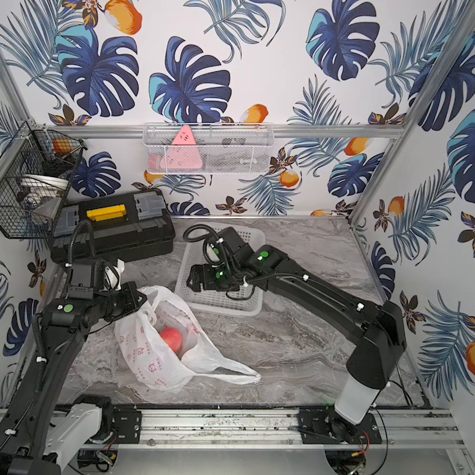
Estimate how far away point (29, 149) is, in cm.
90.7
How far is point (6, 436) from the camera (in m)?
0.392
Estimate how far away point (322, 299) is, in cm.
50.5
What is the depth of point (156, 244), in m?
1.012
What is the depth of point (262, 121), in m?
0.939
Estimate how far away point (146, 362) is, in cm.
71.6
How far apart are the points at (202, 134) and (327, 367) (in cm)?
80.1
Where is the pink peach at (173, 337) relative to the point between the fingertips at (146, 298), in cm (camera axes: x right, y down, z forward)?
6.5, 12.2, 7.2
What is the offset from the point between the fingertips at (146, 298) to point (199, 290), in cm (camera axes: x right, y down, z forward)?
13.6, -2.6, -4.4
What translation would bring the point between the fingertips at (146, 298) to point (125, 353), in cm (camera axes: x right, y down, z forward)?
-5.7, 14.6, 0.6
